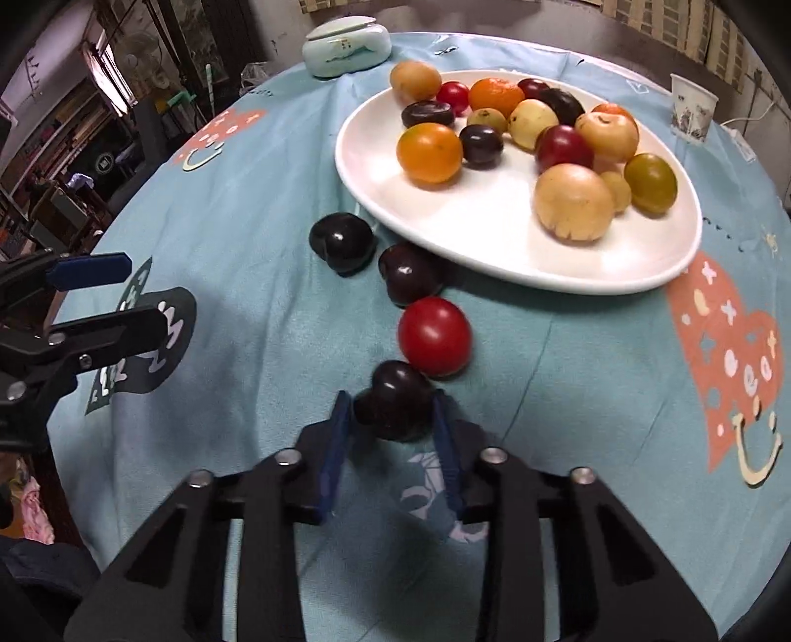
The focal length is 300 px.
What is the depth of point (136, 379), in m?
0.152
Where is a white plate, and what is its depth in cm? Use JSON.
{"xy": [479, 221], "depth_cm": 15.4}
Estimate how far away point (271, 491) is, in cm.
6.2
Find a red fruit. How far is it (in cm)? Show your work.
Pixel: (435, 335)
Endpoints: (417, 301), (453, 373)
Apparent size = sqrt((453 - 417)^2 + (373 - 301)^2) = 80 px
Physical size: about 3.2 cm
Depth = focal length * physical size / apparent size = 300 * 3.2 / 80 = 12.0 cm
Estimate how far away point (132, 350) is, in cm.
8.3
